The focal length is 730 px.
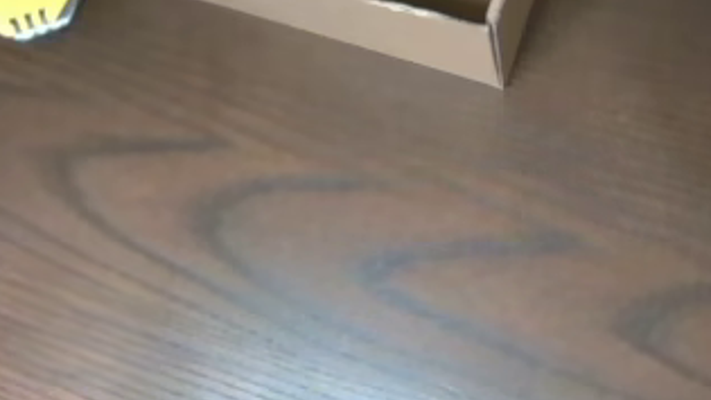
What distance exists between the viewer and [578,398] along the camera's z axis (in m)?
0.353

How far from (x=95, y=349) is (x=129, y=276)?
4.4 cm

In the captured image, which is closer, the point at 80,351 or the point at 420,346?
the point at 420,346

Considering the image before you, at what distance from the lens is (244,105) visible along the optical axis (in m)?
0.416

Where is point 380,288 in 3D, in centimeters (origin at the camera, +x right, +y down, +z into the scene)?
(1.4, 4.6, 38.5)

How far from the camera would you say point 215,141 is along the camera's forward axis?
0.418m

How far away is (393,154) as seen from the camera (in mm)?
392

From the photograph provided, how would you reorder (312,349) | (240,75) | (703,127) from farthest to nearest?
(240,75), (312,349), (703,127)

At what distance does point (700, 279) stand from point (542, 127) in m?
0.110

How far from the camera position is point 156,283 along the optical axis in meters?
0.416

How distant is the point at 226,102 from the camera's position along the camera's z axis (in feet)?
1.375

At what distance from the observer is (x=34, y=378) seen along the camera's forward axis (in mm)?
427

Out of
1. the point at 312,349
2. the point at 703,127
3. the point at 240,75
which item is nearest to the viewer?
the point at 703,127

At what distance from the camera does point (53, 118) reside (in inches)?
17.49

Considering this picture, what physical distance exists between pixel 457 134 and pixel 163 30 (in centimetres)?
18.0

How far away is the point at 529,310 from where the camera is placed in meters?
0.365

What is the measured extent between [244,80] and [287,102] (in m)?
0.029

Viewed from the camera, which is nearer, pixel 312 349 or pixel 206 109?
pixel 312 349

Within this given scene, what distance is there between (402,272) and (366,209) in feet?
0.127

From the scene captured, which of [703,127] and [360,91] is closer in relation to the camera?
[703,127]

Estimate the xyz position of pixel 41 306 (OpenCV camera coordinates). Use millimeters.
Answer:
(-174, 60, 431)

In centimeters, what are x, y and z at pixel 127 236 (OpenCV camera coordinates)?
(-12.5, 2.0, 42.4)

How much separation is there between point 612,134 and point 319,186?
157 mm
